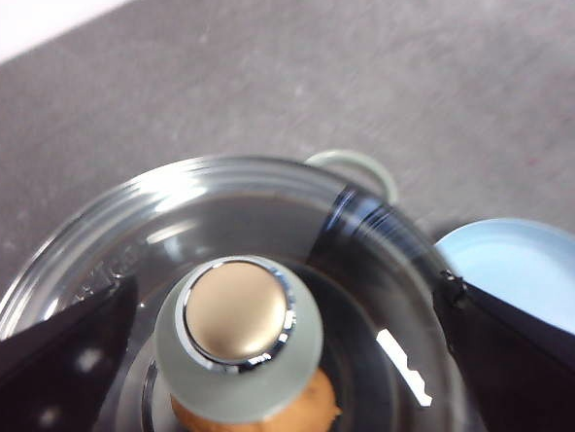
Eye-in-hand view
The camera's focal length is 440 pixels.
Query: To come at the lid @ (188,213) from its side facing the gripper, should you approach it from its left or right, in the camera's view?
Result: right
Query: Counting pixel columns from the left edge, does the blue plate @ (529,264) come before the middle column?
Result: no
